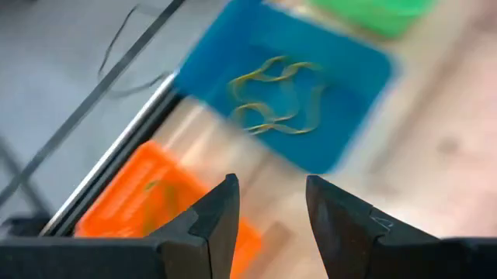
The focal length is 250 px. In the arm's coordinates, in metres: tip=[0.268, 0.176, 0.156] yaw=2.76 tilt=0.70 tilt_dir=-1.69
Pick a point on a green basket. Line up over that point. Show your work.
Green basket: pixel (385, 15)
Spot straight below the gripper: (295, 209)
Offset right in the image ~ 0.104 m
Offset up in the image ~ 0.184 m
Image right, in the arm's axes = (cos(yaw), sin(yaw)) = (cos(2.76), sin(2.76)) = (-0.928, 0.372)
Image up, in the arm's axes = (-sin(yaw), cos(yaw)) = (-0.372, -0.928)
Move = offset right * image right + offset up * image up = 0.104 * (-0.928, 0.372) + 0.184 * (-0.372, -0.928) = (-0.165, -0.132) m
Target = tip + move = (0.268, 0.176) + (-0.165, -0.132) = (0.103, 0.044) m
Distance to move = sqrt((-0.165)**2 + (-0.132)**2) = 0.211 m
Lined up before moving (within 0.02 m)? 0.211 >= 0.02, so no
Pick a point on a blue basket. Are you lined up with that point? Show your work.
Blue basket: pixel (254, 33)
Spot straight below the gripper: (295, 209)
Offset right in the image ~ -0.035 m
Offset up in the image ~ 0.206 m
Image right, in the arm's axes = (cos(yaw), sin(yaw)) = (cos(2.76), sin(2.76)) = (-0.928, 0.372)
Image up, in the arm's axes = (-sin(yaw), cos(yaw)) = (-0.372, -0.928)
Move = offset right * image right + offset up * image up = -0.035 * (-0.928, 0.372) + 0.206 * (-0.372, -0.928) = (-0.044, -0.204) m
Target = tip + move = (0.268, 0.176) + (-0.044, -0.204) = (0.224, -0.028) m
Distance to move = sqrt((-0.044)**2 + (-0.204)**2) = 0.209 m
Lined up (within 0.02 m)? 0.209 >= 0.02, so no
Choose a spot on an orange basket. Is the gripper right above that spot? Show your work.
Orange basket: pixel (152, 191)
Spot straight below the gripper: (295, 209)
Offset right in the image ~ -0.161 m
Offset up in the image ~ 0.023 m
Image right, in the arm's axes = (cos(yaw), sin(yaw)) = (cos(2.76), sin(2.76)) = (-0.928, 0.372)
Image up, in the arm's axes = (-sin(yaw), cos(yaw)) = (-0.372, -0.928)
Move = offset right * image right + offset up * image up = -0.161 * (-0.928, 0.372) + 0.023 * (-0.372, -0.928) = (0.141, -0.081) m
Target = tip + move = (0.268, 0.176) + (0.141, -0.081) = (0.409, 0.095) m
Distance to move = sqrt(0.141**2 + (-0.081)**2) = 0.163 m
Lined up (within 0.02 m)? 0.163 >= 0.02, so no
